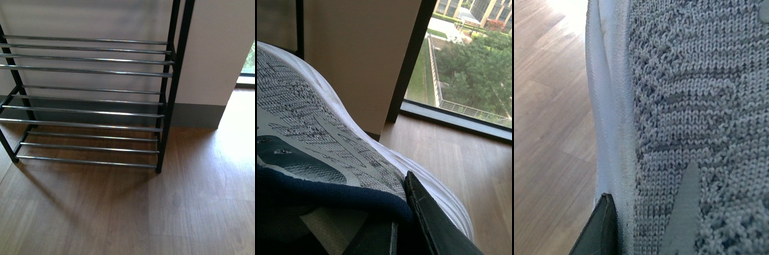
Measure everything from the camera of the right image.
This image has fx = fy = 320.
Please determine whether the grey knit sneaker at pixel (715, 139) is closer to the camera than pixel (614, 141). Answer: Yep
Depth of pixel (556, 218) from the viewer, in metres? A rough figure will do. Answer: I'd say 0.58 metres.
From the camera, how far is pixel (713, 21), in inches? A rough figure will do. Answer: That's 3 inches.
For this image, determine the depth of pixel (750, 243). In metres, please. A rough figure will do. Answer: Estimated at 0.06 metres.
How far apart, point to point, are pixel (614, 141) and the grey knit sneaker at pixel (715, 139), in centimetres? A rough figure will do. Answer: About 3 centimetres, straight-line.
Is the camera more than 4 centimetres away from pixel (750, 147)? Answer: Yep
